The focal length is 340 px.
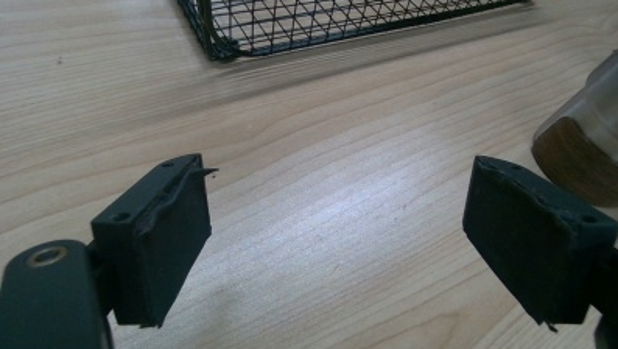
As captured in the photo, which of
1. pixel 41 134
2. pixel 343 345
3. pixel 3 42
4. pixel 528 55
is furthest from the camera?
pixel 528 55

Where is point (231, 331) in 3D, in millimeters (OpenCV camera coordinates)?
(-30, 61, 130)

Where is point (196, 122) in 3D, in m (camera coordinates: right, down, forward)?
(-0.059, -0.028, 0.181)

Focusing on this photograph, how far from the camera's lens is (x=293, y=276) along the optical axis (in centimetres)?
14.5

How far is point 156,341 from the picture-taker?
125 millimetres

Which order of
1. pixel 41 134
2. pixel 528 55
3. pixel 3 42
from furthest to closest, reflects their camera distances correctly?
1. pixel 528 55
2. pixel 3 42
3. pixel 41 134

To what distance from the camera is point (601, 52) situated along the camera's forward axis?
11.53 inches

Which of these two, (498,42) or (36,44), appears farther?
(498,42)

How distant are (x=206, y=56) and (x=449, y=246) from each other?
17.6 cm

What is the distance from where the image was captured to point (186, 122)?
0.180m

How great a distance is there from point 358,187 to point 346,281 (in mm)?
49

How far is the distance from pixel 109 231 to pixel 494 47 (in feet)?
0.978

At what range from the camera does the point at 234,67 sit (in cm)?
20.7

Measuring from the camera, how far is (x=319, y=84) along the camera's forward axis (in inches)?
8.32

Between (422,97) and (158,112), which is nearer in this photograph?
(158,112)

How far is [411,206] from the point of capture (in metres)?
0.174

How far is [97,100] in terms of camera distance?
179 millimetres

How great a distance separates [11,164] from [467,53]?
289 millimetres

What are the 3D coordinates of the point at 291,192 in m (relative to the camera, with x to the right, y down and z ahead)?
(-0.008, 0.009, 0.168)

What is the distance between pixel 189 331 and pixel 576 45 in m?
0.368

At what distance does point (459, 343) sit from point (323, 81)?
0.522ft

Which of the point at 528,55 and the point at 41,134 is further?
the point at 528,55

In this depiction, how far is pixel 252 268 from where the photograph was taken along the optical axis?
0.144 meters
